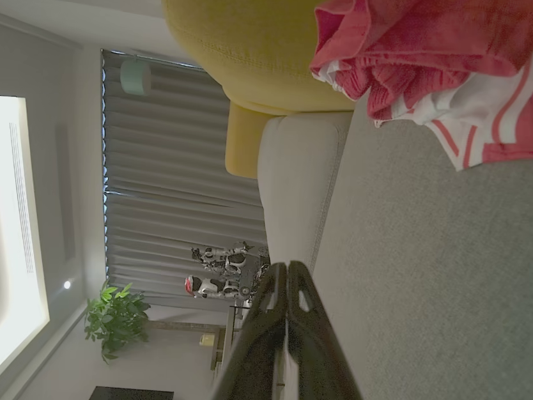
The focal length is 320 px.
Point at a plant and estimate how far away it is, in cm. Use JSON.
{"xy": [114, 312], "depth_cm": 342.7}
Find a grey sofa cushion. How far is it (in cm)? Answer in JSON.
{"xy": [503, 278], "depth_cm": 14.6}
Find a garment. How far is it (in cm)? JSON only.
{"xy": [475, 61], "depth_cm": 13.1}
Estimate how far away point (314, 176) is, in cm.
66.5
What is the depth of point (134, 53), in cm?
312.5
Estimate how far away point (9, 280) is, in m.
2.759
